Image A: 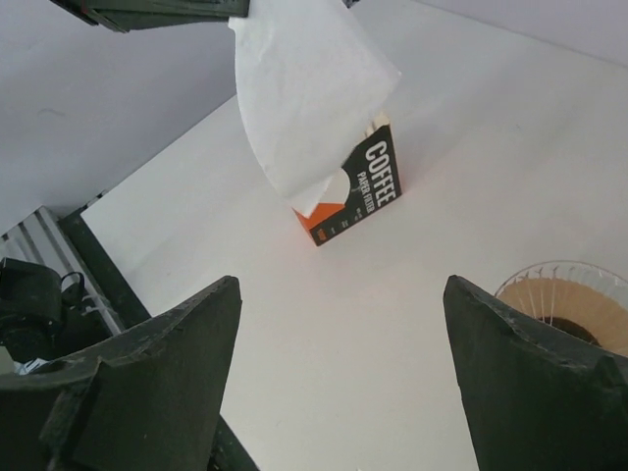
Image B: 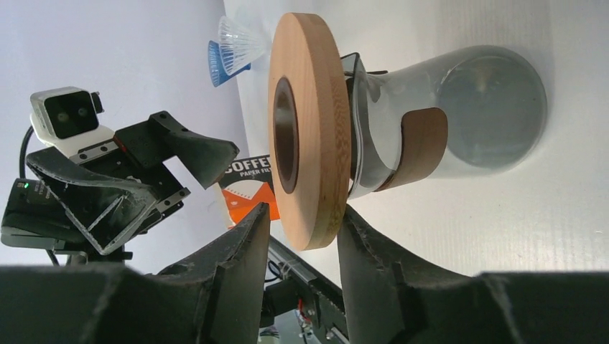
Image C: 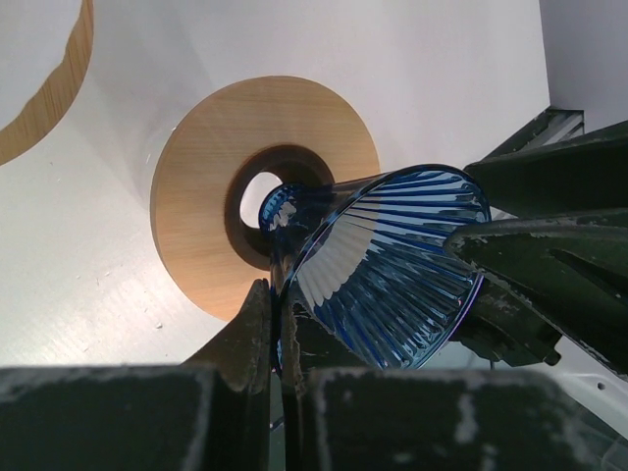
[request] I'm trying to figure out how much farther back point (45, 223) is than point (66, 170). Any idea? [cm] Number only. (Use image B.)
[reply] 6
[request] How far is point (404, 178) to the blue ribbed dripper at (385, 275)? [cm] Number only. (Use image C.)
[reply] 6
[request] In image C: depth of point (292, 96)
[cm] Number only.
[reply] 18
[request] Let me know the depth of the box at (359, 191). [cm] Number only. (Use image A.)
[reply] 50
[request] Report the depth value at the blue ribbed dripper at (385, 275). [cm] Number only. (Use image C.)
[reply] 18
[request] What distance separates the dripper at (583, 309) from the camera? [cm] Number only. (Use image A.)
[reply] 28
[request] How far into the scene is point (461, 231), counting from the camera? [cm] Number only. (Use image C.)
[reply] 16
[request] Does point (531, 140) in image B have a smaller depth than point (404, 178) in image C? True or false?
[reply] false
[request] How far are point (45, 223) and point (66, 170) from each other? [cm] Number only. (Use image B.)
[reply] 11
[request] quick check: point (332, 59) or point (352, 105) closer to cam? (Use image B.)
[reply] point (332, 59)
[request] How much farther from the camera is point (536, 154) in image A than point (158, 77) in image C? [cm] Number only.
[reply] 24
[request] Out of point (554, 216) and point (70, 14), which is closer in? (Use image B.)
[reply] point (554, 216)
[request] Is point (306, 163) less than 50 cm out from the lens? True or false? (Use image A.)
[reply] true
